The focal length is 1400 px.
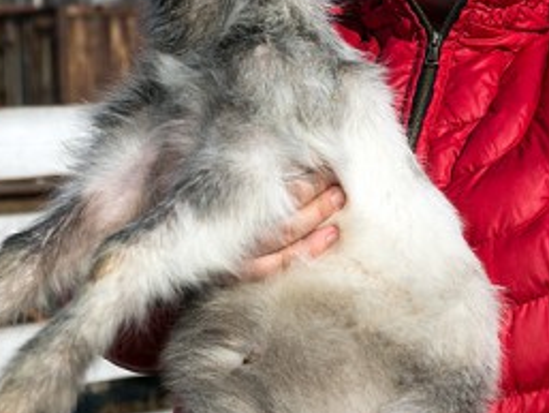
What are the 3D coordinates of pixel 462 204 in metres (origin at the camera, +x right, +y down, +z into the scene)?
(0.33, 0.00, 2.42)

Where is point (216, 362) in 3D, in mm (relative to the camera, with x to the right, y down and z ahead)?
(-101, 271, 2465)

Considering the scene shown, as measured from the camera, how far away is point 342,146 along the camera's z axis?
2531 millimetres

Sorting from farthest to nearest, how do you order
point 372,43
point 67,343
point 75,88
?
point 75,88 > point 372,43 > point 67,343

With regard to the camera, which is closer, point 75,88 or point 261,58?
point 261,58

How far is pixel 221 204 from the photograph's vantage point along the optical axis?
2.44 metres

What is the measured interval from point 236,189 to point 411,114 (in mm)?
350

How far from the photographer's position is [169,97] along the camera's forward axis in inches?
104

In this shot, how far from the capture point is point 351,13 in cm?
286

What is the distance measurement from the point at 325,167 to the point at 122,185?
1.31ft

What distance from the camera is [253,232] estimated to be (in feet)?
8.11

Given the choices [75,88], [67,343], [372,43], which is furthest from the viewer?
[75,88]

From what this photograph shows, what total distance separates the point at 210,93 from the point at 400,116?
1.16 ft

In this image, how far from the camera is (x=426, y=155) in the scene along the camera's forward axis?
8.23 feet

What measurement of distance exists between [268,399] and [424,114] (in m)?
0.57

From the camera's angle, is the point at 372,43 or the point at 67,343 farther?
the point at 372,43

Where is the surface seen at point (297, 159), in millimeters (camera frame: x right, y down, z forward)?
(43, -86, 2537)

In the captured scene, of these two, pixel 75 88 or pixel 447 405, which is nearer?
pixel 447 405

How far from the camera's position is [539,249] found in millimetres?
2263

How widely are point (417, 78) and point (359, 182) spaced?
0.22 m

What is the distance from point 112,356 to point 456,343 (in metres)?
0.68

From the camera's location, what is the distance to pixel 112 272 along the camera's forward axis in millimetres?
2380

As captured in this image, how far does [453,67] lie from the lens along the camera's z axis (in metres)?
2.48
